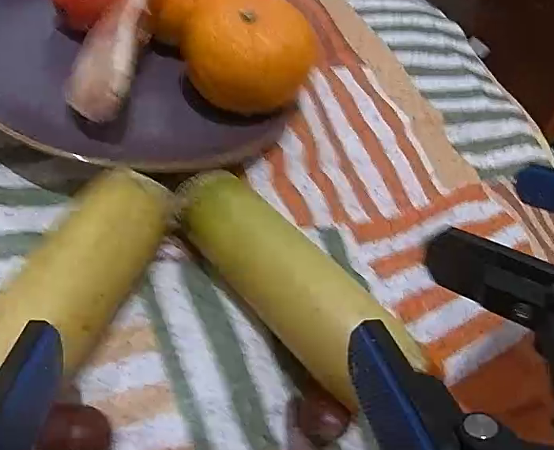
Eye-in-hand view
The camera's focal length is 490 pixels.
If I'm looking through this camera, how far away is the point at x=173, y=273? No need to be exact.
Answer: 7 in
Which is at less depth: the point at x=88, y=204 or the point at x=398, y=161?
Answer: the point at x=88, y=204
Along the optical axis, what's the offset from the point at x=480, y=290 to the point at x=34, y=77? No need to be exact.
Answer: 3 in
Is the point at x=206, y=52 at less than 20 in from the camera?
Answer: yes
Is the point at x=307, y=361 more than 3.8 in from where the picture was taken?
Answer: yes
